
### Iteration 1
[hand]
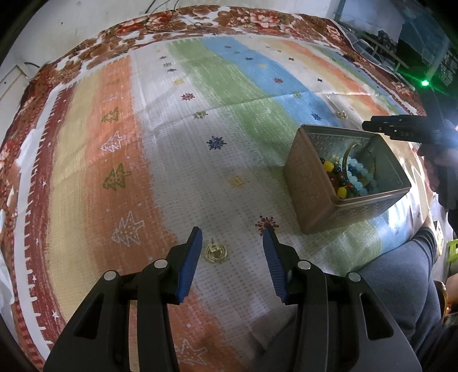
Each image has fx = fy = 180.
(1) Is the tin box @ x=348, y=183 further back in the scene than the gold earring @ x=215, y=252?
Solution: yes
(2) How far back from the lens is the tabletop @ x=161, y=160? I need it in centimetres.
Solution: approx. 19.7 centimetres

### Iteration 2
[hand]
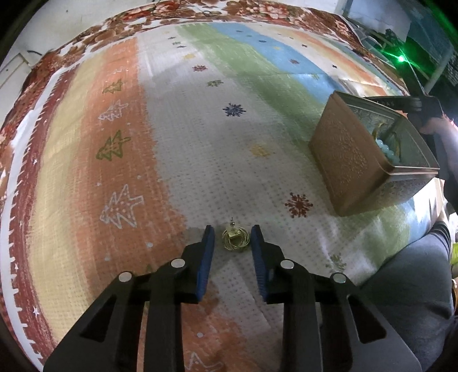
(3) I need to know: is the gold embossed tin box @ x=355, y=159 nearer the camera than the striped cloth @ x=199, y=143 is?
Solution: yes
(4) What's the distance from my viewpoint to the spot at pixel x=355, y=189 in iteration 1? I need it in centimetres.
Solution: approx. 19.1 centimetres
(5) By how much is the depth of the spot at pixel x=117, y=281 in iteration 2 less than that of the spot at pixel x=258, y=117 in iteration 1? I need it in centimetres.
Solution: 18.8 centimetres
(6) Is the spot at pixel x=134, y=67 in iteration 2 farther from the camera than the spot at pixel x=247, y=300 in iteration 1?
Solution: yes
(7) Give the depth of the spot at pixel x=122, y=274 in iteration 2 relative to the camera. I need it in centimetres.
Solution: approx. 6.4 centimetres
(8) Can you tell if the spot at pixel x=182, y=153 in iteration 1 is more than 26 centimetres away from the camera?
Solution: no
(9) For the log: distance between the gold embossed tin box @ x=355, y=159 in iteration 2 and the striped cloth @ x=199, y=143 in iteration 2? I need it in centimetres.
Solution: approx. 13.2 centimetres
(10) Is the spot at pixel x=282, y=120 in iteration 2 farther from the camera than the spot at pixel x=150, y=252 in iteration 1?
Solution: yes
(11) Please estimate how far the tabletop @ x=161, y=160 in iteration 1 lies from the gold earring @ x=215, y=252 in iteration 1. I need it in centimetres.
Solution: approx. 12.4 centimetres
